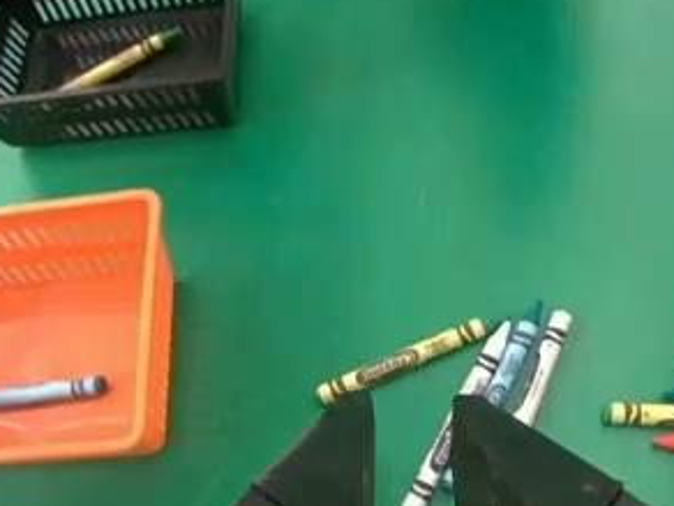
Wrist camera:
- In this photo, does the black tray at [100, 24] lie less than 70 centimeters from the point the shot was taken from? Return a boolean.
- True
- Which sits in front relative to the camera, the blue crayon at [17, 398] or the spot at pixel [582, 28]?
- It's the blue crayon at [17, 398].
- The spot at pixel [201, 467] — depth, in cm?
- That's 33 centimeters.
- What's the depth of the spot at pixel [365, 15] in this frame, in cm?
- Depth: 43 centimeters.
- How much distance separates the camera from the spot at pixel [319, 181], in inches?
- The depth is 15 inches.
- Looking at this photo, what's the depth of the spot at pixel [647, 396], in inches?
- Close to 12 inches.
